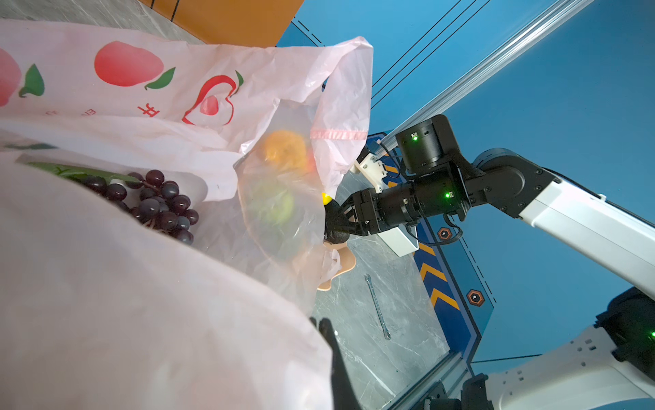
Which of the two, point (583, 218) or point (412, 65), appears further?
point (412, 65)

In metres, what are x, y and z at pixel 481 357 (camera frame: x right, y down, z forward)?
(0.476, 0.430, 0.671)

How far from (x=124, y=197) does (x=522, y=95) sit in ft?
3.275

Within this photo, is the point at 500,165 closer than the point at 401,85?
Yes

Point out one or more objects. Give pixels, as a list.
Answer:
- pale-pink plastic bag [176, 89]

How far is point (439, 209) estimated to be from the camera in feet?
1.044

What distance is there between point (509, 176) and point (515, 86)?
27.15 inches

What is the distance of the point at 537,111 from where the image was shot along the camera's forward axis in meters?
0.674

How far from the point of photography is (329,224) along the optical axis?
0.410 metres

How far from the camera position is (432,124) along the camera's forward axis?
0.977ft

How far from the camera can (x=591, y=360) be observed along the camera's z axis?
297 mm

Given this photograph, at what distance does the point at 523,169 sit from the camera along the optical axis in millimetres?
257

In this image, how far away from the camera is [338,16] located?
0.560 meters

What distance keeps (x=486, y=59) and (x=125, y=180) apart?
1.009 m

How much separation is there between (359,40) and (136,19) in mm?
455

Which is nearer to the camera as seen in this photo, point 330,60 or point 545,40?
point 330,60

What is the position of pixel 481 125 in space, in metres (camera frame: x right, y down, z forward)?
(0.549, -0.239, 0.772)

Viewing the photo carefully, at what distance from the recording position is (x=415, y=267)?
2.499 ft
